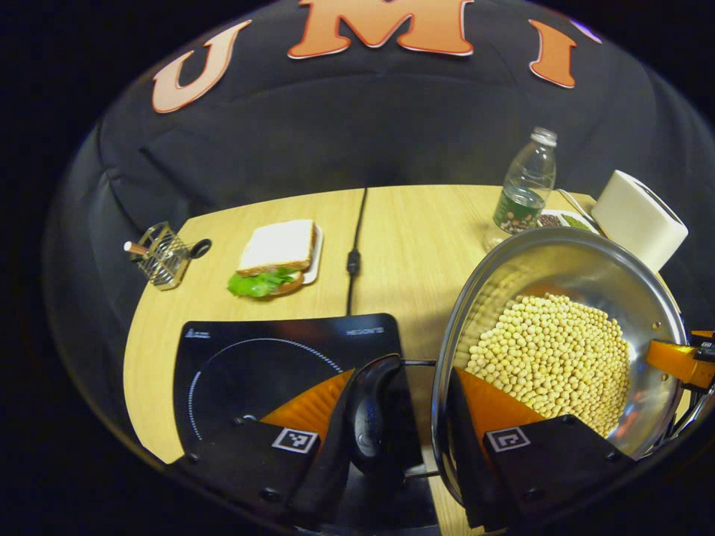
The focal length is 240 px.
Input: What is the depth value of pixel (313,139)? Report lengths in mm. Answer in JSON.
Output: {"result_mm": 405}
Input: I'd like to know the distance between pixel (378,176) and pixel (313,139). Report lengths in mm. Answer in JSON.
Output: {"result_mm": 167}
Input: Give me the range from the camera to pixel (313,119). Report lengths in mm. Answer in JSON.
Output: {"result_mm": 369}
